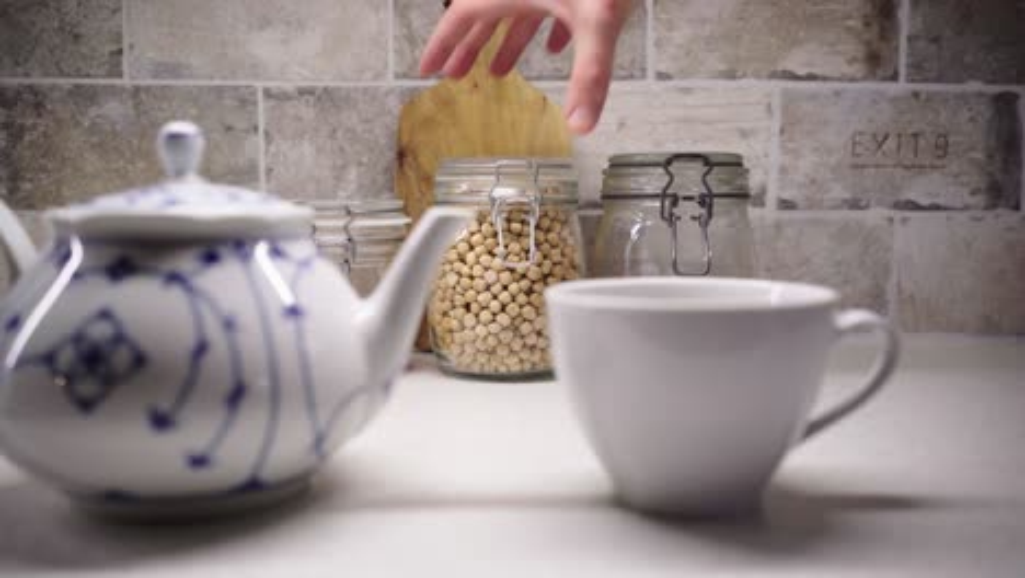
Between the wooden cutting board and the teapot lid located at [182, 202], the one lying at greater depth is the wooden cutting board.
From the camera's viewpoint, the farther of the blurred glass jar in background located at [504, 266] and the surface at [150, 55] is the surface at [150, 55].
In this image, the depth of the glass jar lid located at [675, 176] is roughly 35.0 inches.
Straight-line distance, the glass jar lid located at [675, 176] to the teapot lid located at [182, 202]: 15.8 inches.
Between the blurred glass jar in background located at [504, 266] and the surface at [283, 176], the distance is 8.6 inches.
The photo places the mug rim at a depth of 21.6 inches.
